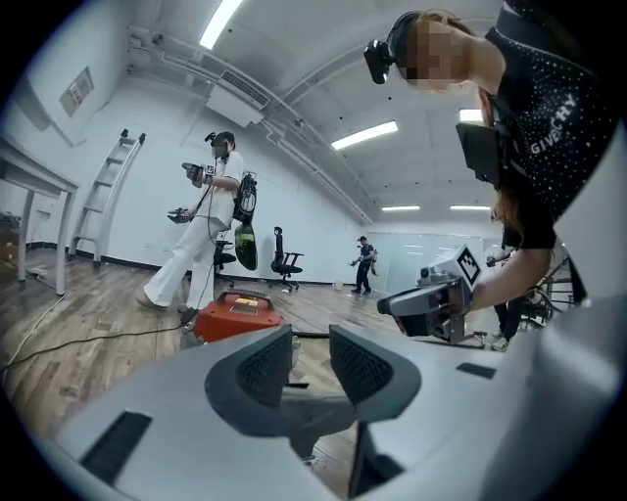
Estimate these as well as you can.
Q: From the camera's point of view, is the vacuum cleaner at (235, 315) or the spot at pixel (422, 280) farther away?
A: the vacuum cleaner at (235, 315)
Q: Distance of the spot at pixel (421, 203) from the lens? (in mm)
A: roughly 5155 mm
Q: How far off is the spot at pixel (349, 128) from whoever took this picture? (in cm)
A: roughly 284.7 cm
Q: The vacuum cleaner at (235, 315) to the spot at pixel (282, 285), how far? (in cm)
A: roughly 306.0 cm
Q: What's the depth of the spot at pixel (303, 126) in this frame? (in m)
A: roughly 2.874 m
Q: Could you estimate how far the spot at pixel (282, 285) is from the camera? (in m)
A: roughly 3.239 m
